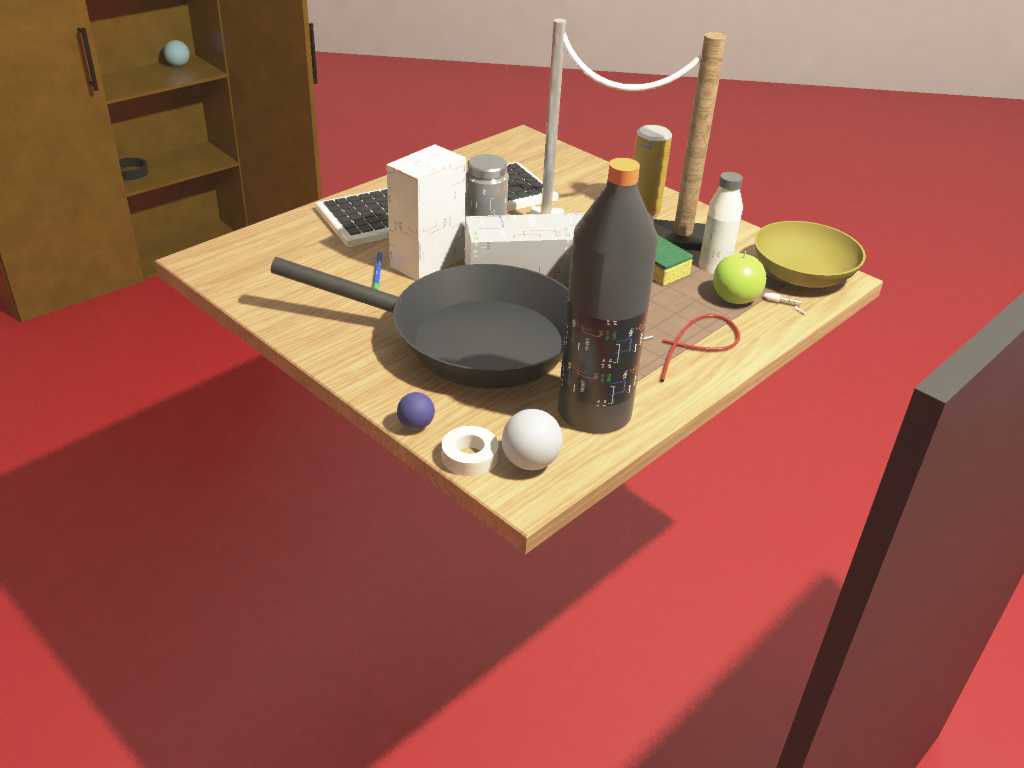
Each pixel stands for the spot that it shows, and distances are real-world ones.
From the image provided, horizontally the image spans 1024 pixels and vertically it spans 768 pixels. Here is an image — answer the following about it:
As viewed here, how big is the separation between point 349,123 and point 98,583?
2.255 meters

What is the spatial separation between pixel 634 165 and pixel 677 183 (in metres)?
2.545

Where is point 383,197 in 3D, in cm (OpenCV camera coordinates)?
(-19.9, -28.9, 154.6)

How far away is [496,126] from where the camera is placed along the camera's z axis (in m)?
3.764

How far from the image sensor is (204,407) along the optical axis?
7.789ft

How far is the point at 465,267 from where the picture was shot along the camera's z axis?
1335 millimetres

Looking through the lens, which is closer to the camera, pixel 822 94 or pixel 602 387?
pixel 602 387

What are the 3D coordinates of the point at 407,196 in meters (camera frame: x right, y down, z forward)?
(-0.138, -0.248, 1.320)

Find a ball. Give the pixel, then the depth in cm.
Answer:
(415, 410), 110.6 cm

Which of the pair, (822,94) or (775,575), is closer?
(775,575)

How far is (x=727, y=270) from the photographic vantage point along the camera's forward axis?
1.338m

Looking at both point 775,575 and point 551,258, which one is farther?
point 775,575

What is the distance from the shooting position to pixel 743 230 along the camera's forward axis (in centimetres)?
154.7

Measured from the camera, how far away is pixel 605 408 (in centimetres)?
111.9

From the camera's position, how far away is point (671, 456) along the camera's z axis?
2.308m

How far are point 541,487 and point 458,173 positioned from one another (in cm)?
49.6

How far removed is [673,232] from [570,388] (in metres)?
0.479

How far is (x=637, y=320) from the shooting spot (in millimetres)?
1060
